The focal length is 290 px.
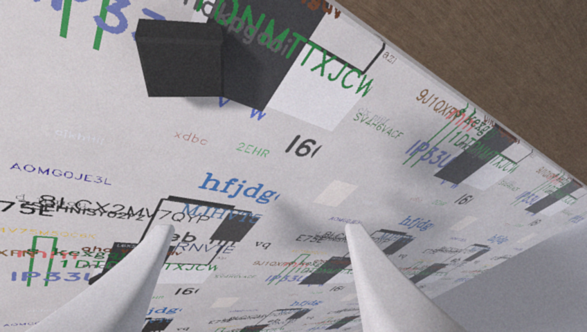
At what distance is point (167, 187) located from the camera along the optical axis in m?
0.172

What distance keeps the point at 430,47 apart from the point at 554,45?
72.5cm

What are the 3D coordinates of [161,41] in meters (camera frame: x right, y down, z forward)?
(-0.044, -0.042, 0.097)

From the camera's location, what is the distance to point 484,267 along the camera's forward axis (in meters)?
0.517

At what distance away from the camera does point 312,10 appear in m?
0.118

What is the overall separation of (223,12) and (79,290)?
245mm

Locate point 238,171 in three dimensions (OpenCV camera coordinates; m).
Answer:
(-0.034, 0.004, 0.177)

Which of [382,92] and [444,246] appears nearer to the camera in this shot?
[382,92]

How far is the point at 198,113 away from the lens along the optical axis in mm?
140

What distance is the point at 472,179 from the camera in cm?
26.0

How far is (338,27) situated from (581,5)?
6.079 feet

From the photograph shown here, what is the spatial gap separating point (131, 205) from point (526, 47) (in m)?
1.832

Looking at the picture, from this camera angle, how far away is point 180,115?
13.9 centimetres

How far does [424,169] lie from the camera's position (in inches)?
8.99

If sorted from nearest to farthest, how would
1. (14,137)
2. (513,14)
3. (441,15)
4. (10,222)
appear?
(14,137), (10,222), (441,15), (513,14)

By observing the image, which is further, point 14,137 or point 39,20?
point 14,137

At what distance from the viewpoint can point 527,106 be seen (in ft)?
5.751
